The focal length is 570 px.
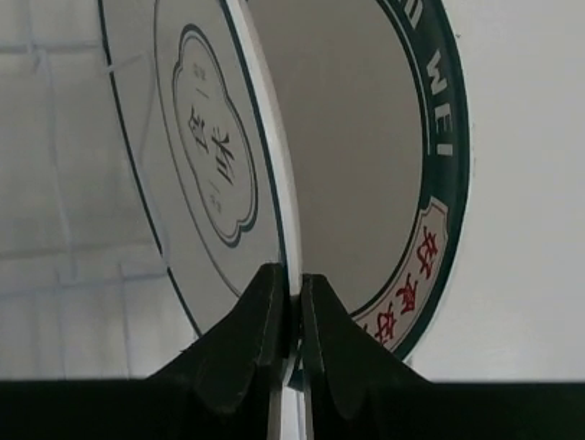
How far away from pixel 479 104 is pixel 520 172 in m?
0.053

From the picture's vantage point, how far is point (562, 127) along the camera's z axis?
0.369 m

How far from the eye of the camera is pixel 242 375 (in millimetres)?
82

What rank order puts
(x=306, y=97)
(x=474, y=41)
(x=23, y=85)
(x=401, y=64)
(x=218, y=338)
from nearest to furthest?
1. (x=218, y=338)
2. (x=401, y=64)
3. (x=306, y=97)
4. (x=23, y=85)
5. (x=474, y=41)

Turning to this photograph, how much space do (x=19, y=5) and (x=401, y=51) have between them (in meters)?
0.199

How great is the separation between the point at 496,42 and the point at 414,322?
0.251 m

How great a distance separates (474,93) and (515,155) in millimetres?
49

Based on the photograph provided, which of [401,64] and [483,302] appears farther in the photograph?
[483,302]

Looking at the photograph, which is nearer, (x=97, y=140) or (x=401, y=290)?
(x=401, y=290)

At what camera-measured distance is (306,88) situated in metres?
0.184

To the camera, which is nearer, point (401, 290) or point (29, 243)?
point (401, 290)

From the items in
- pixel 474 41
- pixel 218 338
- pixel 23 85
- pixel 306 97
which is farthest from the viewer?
pixel 474 41

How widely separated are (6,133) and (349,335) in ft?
0.748

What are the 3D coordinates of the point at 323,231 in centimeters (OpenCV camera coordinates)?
(1.1, 0.4, 19.4)

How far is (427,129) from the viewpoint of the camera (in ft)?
0.501

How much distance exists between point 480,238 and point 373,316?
20.2 centimetres

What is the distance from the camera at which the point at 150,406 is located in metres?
0.040

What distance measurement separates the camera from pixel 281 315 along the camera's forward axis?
0.119 m

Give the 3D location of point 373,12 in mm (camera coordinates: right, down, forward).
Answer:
(23, -58, 157)

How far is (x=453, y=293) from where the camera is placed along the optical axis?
0.350m

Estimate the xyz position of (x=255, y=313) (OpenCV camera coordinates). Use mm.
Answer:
(-7, 18, 111)

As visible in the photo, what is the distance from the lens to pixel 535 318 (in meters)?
0.373

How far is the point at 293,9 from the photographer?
0.590 feet
